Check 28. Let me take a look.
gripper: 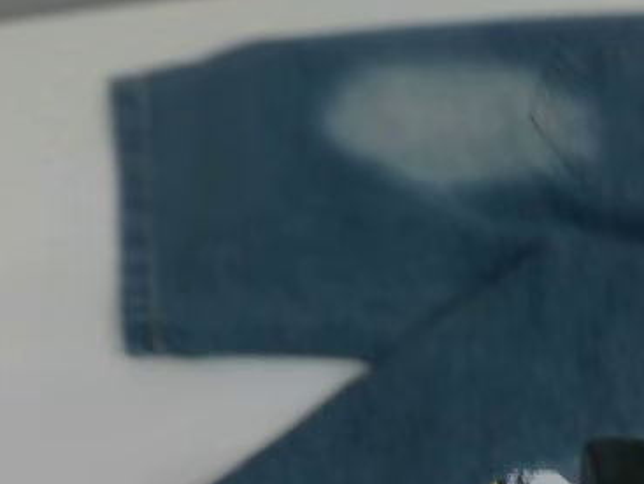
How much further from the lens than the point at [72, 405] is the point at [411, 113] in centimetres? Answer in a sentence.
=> Relative to the point at [72, 405], the point at [411, 113] is further back by 11.7 centimetres.
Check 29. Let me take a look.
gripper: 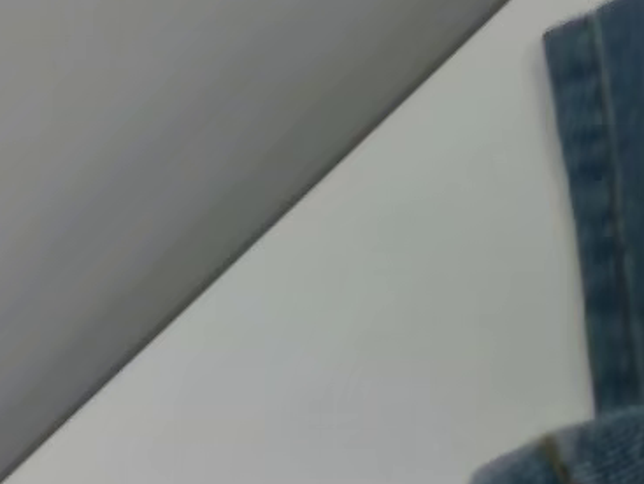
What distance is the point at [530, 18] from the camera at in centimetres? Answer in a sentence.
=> The camera is separated from the point at [530, 18] by 36.7 centimetres.
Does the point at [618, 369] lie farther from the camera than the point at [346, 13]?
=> No
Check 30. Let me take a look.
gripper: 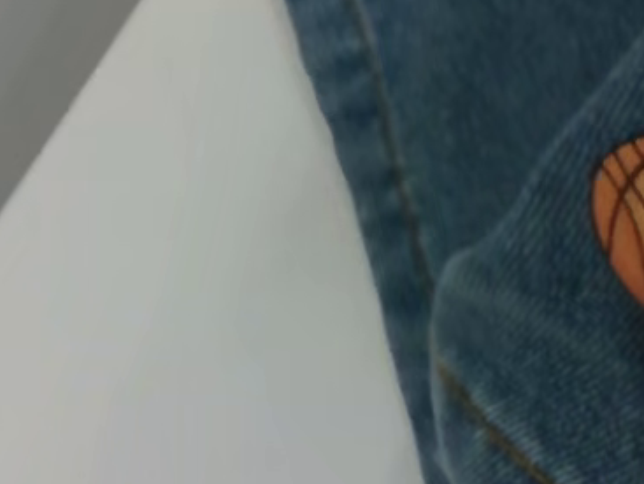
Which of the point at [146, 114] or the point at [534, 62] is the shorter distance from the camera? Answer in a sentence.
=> In this photo, of the point at [146, 114] and the point at [534, 62], the one closer to the camera is the point at [534, 62].
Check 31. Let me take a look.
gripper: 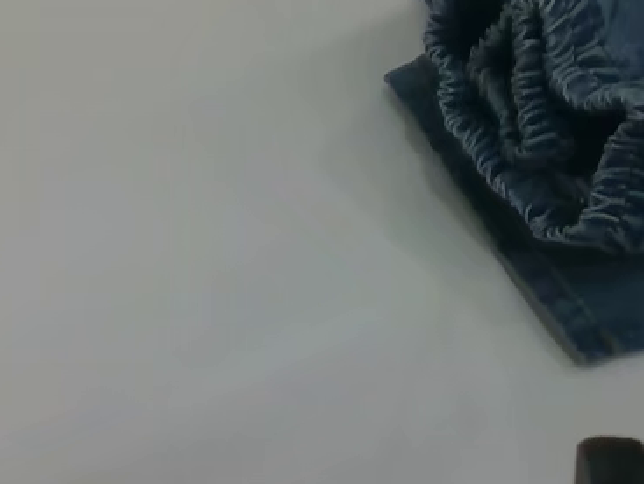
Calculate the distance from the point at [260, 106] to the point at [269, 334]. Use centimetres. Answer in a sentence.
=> The segment joining the point at [260, 106] and the point at [269, 334] has a length of 13.1 centimetres.
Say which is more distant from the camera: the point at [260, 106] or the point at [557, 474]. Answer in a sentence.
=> When the point at [260, 106] and the point at [557, 474] are compared by camera distance, the farther is the point at [260, 106].
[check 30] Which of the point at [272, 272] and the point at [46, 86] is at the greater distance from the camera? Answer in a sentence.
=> Of the point at [272, 272] and the point at [46, 86], the one farther from the camera is the point at [46, 86].
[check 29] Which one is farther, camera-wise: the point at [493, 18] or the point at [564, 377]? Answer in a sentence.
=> When the point at [493, 18] and the point at [564, 377] are compared by camera distance, the farther is the point at [493, 18].
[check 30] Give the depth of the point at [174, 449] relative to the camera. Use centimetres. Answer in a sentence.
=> In camera coordinates, the point at [174, 449] has a depth of 26.4 centimetres.
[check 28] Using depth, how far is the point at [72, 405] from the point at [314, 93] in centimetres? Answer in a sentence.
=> The point at [314, 93] lies at a distance from the point at [72, 405] of about 23.3 centimetres.
